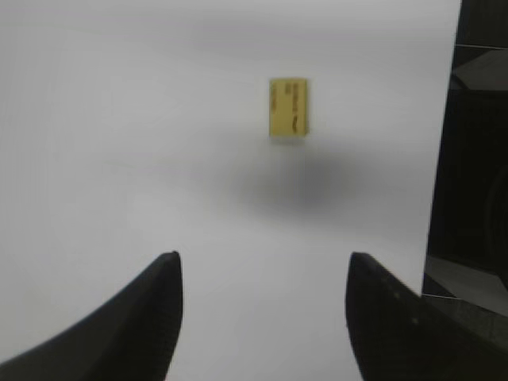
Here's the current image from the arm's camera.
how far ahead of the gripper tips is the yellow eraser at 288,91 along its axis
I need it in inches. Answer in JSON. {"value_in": 5}
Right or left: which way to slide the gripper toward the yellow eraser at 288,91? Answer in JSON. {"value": "right"}
